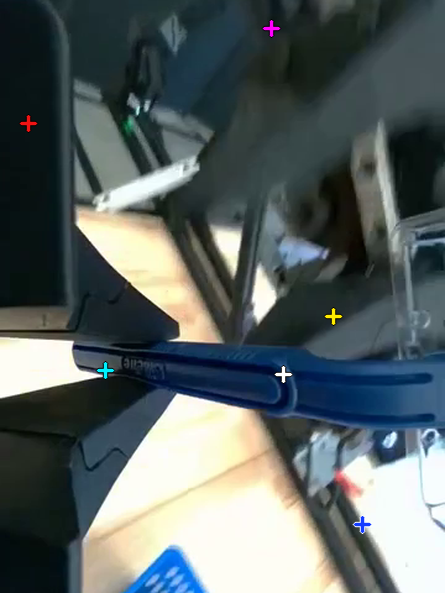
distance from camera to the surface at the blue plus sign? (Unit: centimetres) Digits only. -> 49.7
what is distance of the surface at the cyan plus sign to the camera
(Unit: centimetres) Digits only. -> 9.3
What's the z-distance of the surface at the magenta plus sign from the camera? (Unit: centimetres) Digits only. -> 13.5
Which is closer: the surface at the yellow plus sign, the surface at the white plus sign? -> surface at the white plus sign
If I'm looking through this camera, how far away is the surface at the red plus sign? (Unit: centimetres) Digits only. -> 3.7
